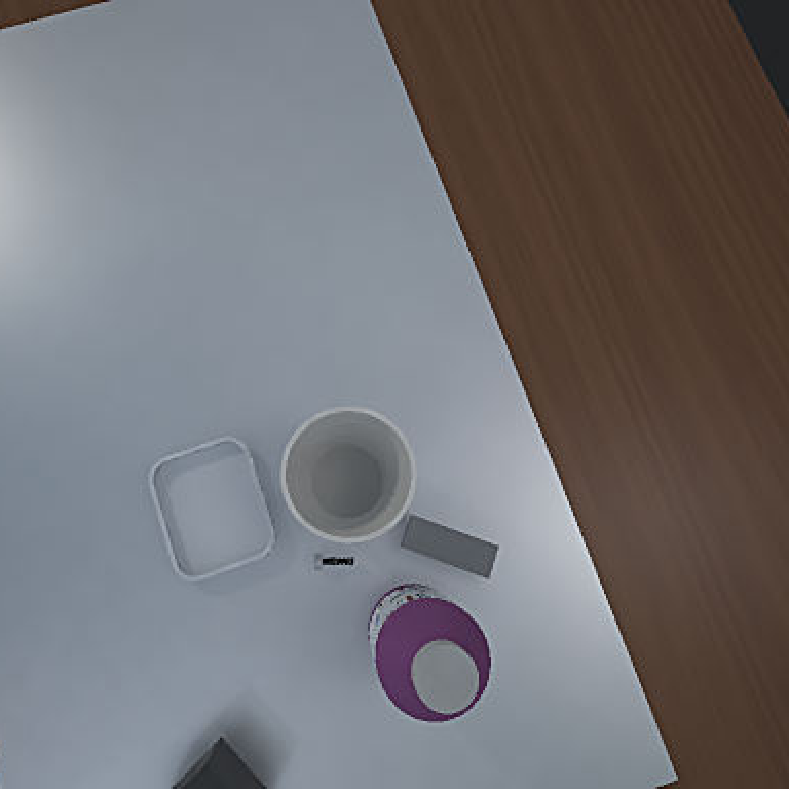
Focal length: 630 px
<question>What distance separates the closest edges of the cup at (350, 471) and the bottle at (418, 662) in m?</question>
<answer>0.04 metres</answer>
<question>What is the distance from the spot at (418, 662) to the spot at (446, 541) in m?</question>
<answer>0.14 metres</answer>
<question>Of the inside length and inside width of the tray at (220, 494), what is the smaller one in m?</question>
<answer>0.07 metres</answer>
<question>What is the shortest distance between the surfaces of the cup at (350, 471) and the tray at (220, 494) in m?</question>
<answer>0.03 metres</answer>
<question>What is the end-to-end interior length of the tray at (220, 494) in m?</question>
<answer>0.08 metres</answer>
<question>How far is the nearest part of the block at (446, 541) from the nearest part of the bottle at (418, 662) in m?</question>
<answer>0.02 metres</answer>
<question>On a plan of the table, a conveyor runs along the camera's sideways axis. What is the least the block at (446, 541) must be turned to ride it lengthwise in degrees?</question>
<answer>19°</answer>
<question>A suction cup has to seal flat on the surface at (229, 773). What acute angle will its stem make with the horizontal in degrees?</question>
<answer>1°</answer>
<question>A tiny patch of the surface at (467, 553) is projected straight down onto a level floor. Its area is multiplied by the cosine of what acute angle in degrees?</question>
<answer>0°</answer>
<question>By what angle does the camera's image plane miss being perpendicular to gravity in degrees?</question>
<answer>13°</answer>
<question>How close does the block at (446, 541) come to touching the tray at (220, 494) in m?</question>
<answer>0.09 metres</answer>
